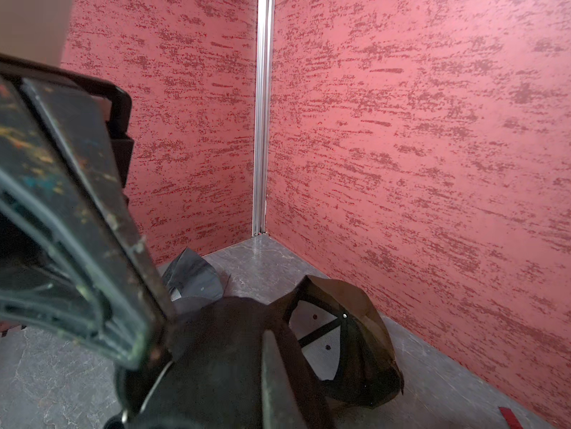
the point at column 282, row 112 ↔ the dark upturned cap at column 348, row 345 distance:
569mm.
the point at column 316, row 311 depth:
512mm.
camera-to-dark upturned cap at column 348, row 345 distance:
475mm.
